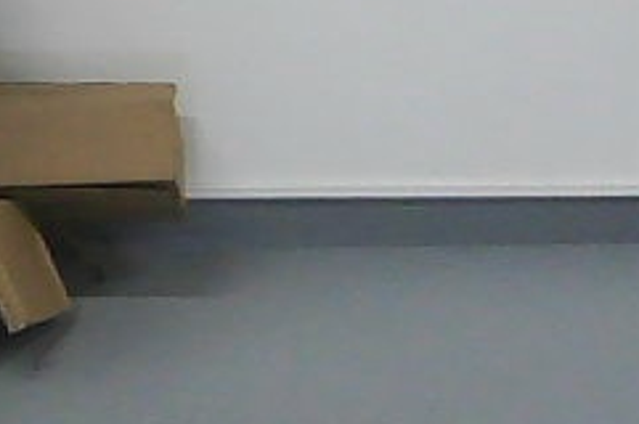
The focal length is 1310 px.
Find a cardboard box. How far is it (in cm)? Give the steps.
Position in the image: (91, 152)
Opposite edges: (39, 86), (39, 215)
Apparent size = 215 − 86 = 129 px
Real size ≈ 23.3 cm
Depth = focal length × real size ÷ apparent size = 1310 × 23.3 ÷ 129 = 236.6 cm
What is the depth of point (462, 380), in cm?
208.6
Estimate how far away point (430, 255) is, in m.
2.553
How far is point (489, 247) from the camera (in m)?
2.595
